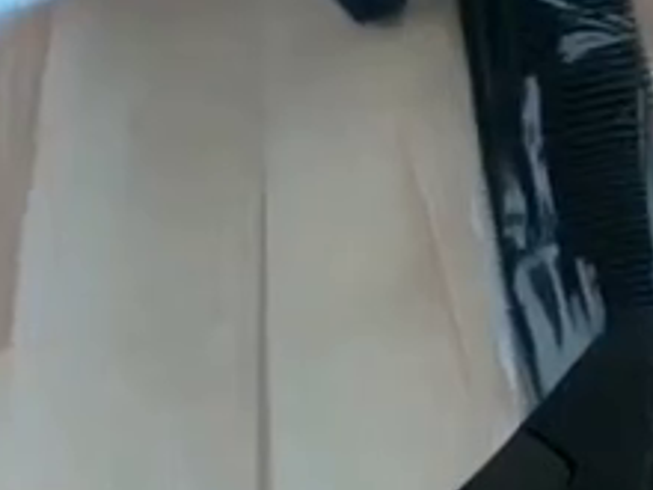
does the camera sit more than 35 cm from pixel [568, 147]

no

Pixel [473, 307] is how far from the camera? Use a full sentence.

The scene depth at pixel [473, 307] is 14.3 cm.

Depth comparison between pixel [241, 292] and pixel [4, 46]: which is farther? Use a full sentence.

Measured from the camera, the farther of pixel [241, 292] and pixel [4, 46] is pixel [4, 46].

Is pixel [277, 108] nearer than 10 cm to the camera or not?

no

How far is pixel [51, 441] from me, looking through this camera? Use a full sentence.

Along the camera's viewing axis, pixel [51, 441] is 16.1 cm out.

